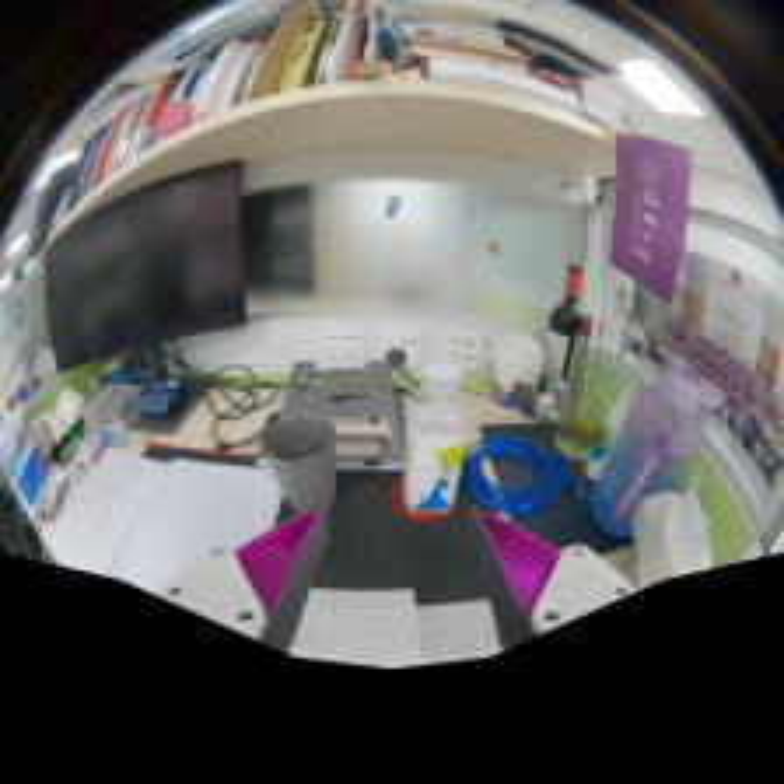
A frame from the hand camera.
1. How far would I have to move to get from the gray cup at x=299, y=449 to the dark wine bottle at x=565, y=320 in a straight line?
~48.6cm.
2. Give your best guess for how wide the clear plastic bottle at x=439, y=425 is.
~5.4cm.
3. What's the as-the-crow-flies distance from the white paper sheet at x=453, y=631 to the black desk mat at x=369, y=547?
~13.3cm.
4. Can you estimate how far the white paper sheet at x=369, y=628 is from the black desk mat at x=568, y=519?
~27.2cm.
